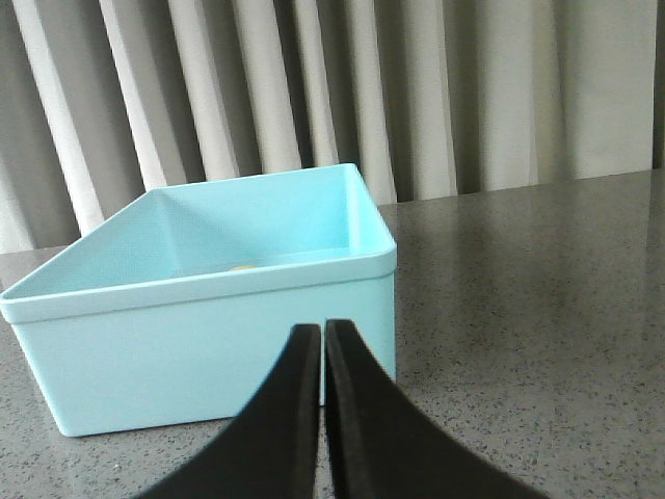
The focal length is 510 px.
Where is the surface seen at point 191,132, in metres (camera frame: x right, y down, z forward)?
(-0.215, -0.143, 0.776)

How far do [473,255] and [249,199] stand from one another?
258mm

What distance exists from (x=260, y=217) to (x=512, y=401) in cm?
36.6

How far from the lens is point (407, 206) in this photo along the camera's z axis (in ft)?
2.49

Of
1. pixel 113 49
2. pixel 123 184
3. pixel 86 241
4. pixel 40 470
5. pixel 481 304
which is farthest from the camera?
pixel 123 184

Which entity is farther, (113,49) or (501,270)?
(113,49)

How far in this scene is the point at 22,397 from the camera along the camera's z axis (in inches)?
15.05

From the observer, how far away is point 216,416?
32.2 centimetres

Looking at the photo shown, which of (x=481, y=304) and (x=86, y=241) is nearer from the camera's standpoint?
(x=86, y=241)

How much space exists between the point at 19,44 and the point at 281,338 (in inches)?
26.51

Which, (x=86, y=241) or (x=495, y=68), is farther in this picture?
(x=495, y=68)

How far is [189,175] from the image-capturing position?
78.2 cm

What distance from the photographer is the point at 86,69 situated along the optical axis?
72.3cm

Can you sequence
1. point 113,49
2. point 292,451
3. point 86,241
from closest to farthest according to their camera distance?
point 292,451 → point 86,241 → point 113,49

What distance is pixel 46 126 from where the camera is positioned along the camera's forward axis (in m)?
0.77

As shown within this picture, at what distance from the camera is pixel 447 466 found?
64mm

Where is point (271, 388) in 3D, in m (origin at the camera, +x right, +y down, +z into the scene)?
(-0.010, 0.027, 0.084)

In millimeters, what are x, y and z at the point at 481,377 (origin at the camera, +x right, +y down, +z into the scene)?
(97, 99, 336)

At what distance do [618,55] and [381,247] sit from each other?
59.8cm

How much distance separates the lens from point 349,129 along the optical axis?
0.77m

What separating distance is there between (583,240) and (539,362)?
24.6 cm

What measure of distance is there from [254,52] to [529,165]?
17.10 inches

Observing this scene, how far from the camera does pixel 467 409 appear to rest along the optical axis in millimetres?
309
